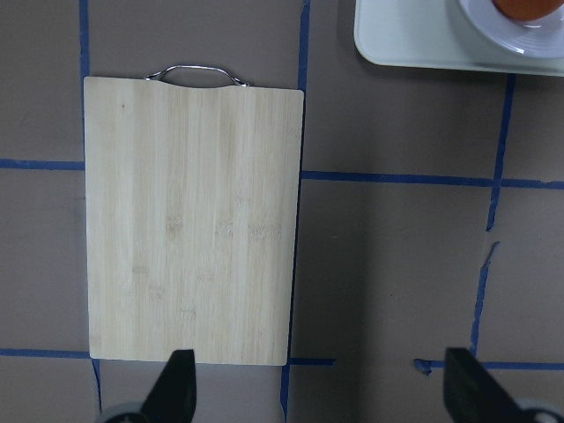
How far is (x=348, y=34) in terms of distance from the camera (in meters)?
0.455

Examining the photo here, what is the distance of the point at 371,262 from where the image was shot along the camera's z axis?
501 millimetres

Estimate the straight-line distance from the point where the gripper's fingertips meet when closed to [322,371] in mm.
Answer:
396

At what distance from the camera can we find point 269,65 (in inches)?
18.04

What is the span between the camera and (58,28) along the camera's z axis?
1.459 feet

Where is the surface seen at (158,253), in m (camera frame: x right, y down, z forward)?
(-0.148, 0.047, 0.480)

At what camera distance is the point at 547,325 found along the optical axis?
522mm

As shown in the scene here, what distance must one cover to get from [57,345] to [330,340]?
0.342 m

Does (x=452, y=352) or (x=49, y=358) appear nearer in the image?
(x=452, y=352)

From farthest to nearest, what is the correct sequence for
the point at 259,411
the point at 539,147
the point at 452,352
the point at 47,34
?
1. the point at 259,411
2. the point at 539,147
3. the point at 47,34
4. the point at 452,352

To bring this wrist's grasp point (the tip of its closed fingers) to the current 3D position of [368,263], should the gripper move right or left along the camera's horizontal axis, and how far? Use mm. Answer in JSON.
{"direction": "right", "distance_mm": 91}

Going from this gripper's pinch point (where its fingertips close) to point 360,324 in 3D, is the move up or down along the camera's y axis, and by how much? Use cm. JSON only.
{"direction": "down", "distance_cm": 8.3}

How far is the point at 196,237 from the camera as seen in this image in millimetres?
478

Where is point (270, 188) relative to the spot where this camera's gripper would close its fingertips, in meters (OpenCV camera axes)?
(-0.029, -0.086, 0.310)

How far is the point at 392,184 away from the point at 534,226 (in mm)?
184

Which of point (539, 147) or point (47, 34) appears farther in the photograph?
point (539, 147)

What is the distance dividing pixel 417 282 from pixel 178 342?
0.995 ft

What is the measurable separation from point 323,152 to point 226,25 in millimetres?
176

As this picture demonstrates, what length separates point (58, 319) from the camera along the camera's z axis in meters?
0.504

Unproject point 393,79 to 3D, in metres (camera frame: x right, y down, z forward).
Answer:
(0.124, -0.152, 0.465)

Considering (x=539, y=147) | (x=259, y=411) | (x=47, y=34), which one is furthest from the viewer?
(x=259, y=411)

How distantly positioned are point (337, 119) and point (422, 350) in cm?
31.1

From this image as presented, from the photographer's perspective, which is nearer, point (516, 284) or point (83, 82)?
point (83, 82)

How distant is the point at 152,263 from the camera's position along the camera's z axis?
48.2 cm

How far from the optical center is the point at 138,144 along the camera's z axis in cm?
45.7

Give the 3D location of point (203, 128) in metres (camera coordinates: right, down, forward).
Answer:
(-0.090, -0.095, 0.455)

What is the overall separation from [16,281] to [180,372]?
468 mm
